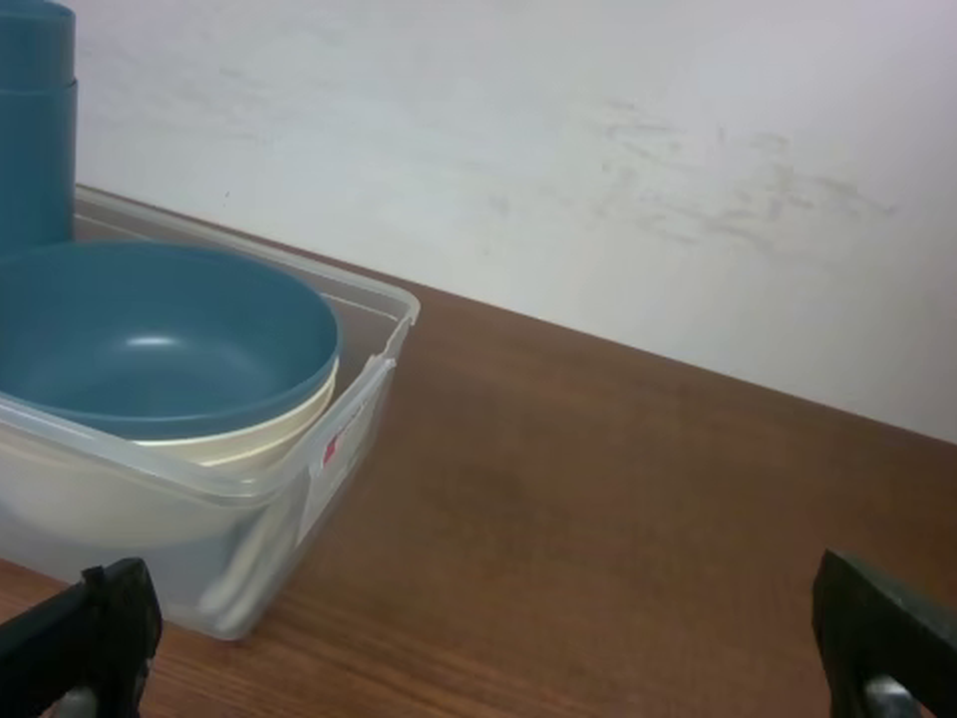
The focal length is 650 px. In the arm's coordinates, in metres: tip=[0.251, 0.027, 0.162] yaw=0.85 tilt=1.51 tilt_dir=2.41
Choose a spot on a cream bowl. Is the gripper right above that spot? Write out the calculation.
Cream bowl: pixel (98, 475)
Spot straight below the gripper: below the image
Gap right in the image ≈ -0.111 m
Gap up in the image ≈ 0.109 m
Image right, in the arm's axes = (cos(yaw), sin(yaw)) = (cos(0.85), sin(0.85)) = (0.660, 0.751)
Image up, in the arm's axes = (-sin(yaw), cos(yaw)) = (-0.751, 0.660)
Move = gap right × image right + gap up × image up = -0.111 × (0.660, 0.751) + 0.109 × (-0.751, 0.660) = (-0.155, -0.011) m
Goal = tip + move = (0.251, 0.027) + (-0.155, -0.011) = (0.096, 0.016) m
Length of the move = √((-0.155)² + (-0.011)²) = 0.155 m
Lined up (within 0.02 m)? 0.155 ≥ 0.02, so no
